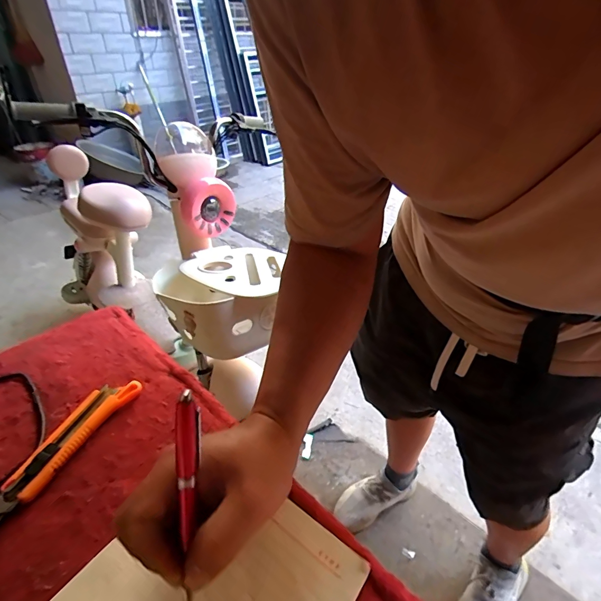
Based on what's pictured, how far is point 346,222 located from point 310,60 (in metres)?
0.143

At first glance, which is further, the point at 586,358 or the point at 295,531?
the point at 586,358

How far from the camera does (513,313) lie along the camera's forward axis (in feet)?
1.376

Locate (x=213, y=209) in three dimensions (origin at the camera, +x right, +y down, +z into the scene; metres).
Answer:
(-0.228, -0.239, 0.964)

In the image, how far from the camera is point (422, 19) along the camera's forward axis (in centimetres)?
19.6

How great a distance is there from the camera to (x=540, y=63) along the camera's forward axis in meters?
0.184

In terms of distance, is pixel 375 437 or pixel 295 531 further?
pixel 375 437

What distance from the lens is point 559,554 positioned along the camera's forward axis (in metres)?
1.031

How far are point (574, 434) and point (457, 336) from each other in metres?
0.213

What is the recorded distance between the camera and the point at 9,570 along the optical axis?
28.3 centimetres

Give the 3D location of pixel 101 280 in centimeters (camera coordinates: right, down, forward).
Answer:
(-83.7, -8.3, 154.1)

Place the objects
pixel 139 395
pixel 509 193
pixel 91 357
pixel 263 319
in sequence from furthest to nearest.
pixel 263 319
pixel 91 357
pixel 139 395
pixel 509 193

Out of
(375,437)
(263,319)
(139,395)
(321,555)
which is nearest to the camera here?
(321,555)

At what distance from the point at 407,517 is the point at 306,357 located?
996 mm

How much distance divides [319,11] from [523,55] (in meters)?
0.115

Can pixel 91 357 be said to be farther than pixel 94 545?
Yes

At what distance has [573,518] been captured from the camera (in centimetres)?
109.4

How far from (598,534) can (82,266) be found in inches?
78.22

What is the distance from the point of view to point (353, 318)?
38.5 cm

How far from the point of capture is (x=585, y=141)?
0.635ft

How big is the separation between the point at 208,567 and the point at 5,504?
0.212 metres

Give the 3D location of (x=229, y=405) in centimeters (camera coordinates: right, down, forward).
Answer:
(-20.0, 29.5, 103.3)

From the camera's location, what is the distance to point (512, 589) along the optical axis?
89.5 cm
